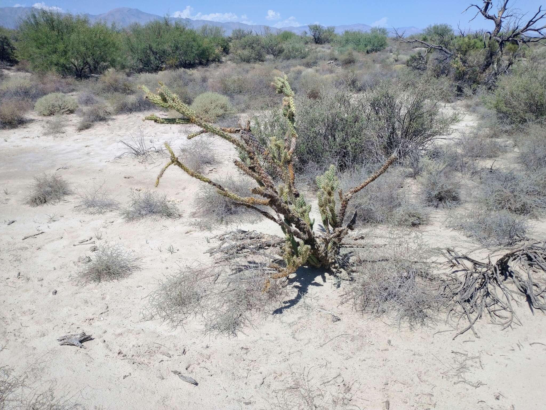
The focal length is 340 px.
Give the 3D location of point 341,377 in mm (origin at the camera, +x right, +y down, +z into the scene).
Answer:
(534, 1347, 2682)

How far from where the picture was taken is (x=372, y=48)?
2588 centimetres

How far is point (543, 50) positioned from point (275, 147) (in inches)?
637

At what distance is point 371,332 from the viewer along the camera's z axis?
3049mm

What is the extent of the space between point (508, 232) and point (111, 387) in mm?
4407

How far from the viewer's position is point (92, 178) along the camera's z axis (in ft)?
23.3

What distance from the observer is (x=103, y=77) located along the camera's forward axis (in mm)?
15320

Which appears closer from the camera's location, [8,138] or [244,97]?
[8,138]

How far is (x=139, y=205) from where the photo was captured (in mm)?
5559

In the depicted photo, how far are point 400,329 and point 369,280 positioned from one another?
53cm

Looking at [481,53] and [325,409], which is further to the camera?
[481,53]

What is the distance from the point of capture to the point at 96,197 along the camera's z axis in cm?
610

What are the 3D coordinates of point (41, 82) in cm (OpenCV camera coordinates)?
(-1035, -549, 1534)

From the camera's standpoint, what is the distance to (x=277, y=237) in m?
4.41

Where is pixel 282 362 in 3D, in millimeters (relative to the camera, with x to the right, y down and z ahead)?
(79, 1313, 2857)

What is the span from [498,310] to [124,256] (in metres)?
4.17

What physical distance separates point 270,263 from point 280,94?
33.7ft

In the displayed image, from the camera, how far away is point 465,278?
328 centimetres

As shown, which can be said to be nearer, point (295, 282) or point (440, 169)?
point (295, 282)

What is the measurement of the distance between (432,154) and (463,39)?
9.67 m

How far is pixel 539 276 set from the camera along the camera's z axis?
3.30 meters

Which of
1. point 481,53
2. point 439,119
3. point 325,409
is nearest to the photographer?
point 325,409

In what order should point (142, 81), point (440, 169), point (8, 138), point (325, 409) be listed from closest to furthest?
point (325, 409), point (440, 169), point (8, 138), point (142, 81)
